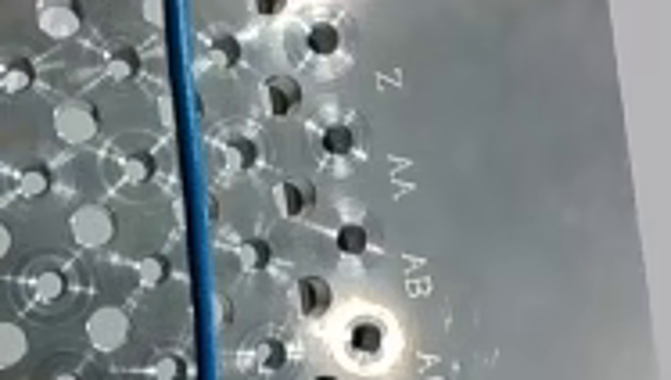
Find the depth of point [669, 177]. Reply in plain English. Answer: Its depth is about 25.6cm.
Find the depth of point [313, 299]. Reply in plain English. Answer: Its depth is about 21.5cm.
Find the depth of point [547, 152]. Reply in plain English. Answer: Its depth is about 23.0cm.
